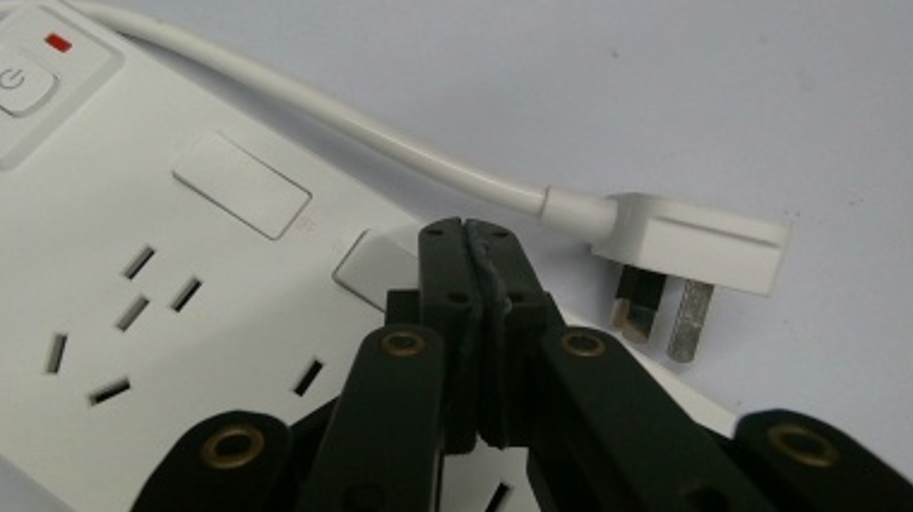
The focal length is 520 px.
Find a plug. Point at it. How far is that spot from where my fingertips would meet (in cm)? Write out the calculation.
Where the fingertips would meet: pixel (474, 271), depth ≈ 11.2 cm
Plug: pixel (666, 236), depth ≈ 11.2 cm
Forward = object depth − fingertip depth = 11.2 − 11.2 = 0.0 cm
Right of the fingertips ≈ 4.2 cm
Down from the fingertips ≈ -0.7 cm
Total distance = √(forward² + right² + down²) = √(0.0² + 4.2² + (-0.7)²) = 4.3 cm
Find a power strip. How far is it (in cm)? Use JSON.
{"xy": [159, 268], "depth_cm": 11.0}
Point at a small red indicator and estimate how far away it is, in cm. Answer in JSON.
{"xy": [54, 39], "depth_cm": 12.4}
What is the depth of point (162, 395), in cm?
10.2
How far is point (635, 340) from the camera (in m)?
0.124
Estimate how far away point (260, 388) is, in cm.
10.4
